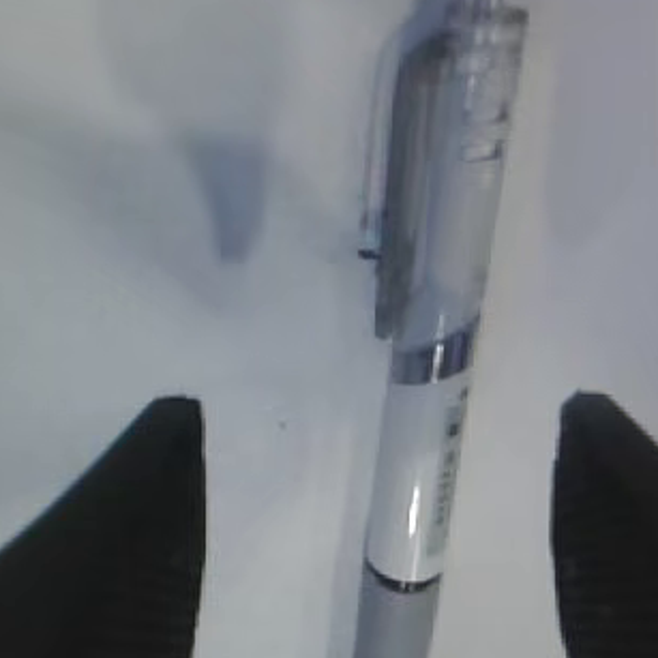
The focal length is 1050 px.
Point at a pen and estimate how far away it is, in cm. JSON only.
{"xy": [455, 84], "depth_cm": 13.2}
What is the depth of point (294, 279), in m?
0.149
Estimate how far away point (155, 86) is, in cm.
14.1
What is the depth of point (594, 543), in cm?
10.2
